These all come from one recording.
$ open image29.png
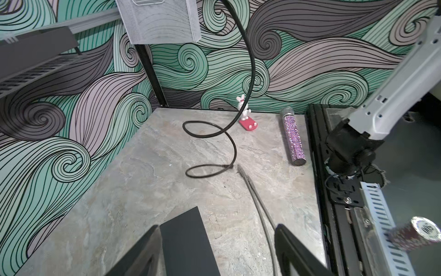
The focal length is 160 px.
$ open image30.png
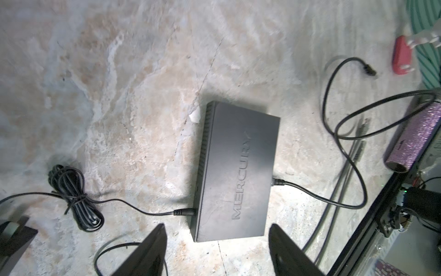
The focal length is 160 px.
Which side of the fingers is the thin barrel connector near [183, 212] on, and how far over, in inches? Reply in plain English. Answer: Looks like 1.5 inches left.
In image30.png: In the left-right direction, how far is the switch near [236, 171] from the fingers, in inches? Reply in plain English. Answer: For the switch near [236, 171]: 1.0 inches right.
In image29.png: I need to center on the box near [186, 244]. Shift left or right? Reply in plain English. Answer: Hmm, left.
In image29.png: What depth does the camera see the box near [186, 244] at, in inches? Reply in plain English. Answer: The camera is 13.9 inches from the box near [186, 244].
